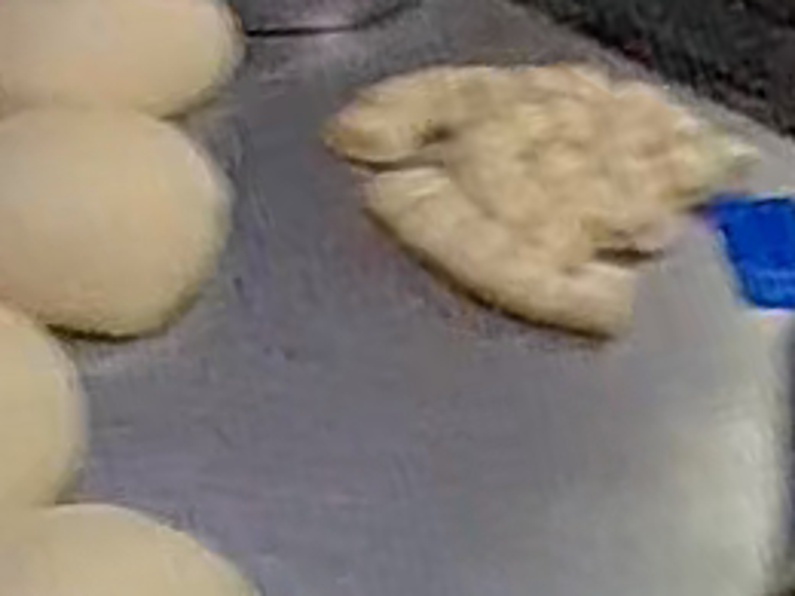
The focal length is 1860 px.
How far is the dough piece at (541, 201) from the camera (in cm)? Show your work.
Endpoints: (335, 152), (755, 152)
Real span ≈ 30.1 cm
Span in the image = 755 - 335 = 420 px
Depth = focal length · real span / span in the image = 1860 · 30.1 / 420 = 133.3 cm
